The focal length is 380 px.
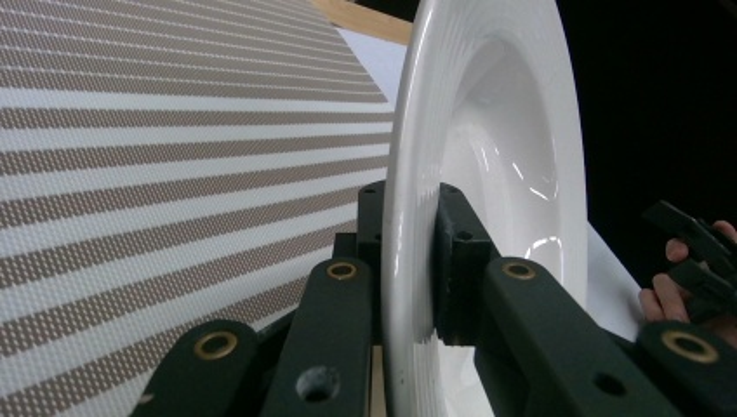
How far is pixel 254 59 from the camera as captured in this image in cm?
27.7

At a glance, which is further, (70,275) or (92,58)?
(92,58)

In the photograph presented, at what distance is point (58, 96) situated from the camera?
0.567 ft

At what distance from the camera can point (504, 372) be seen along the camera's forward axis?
0.225 feet

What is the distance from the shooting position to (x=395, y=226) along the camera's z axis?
75 millimetres

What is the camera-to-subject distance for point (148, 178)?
0.178 m

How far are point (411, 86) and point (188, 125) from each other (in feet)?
0.562

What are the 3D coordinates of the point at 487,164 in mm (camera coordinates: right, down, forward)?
(61, -23, 193)

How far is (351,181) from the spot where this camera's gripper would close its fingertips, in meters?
0.159

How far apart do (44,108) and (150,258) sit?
0.083 meters

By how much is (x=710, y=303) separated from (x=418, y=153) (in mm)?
402

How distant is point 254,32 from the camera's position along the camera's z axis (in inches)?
11.76

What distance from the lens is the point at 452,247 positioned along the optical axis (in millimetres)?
79

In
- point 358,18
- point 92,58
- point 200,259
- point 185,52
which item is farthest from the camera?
point 358,18

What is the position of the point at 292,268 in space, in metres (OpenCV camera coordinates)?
(-0.040, 0.031, 0.199)

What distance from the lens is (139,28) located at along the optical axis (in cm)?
22.7

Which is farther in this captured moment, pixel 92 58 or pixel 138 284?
pixel 92 58

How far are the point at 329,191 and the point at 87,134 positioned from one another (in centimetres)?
13.0

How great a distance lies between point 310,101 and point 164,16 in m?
0.109

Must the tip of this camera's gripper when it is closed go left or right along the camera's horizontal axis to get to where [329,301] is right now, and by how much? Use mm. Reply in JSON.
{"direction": "left", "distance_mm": 17}

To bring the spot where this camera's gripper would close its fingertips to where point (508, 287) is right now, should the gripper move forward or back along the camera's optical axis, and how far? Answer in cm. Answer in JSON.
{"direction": "back", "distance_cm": 4.2}

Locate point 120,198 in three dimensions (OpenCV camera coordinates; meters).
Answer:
(-0.109, -0.004, 0.165)

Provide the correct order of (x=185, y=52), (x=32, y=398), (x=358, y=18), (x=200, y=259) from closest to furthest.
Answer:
(x=32, y=398), (x=200, y=259), (x=185, y=52), (x=358, y=18)

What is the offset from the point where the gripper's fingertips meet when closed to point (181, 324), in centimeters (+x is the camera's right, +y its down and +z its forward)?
(-8.6, 4.5, 4.1)

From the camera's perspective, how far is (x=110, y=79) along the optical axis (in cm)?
19.5

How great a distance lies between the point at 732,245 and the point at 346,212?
16.10 inches

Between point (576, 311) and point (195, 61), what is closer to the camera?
point (576, 311)
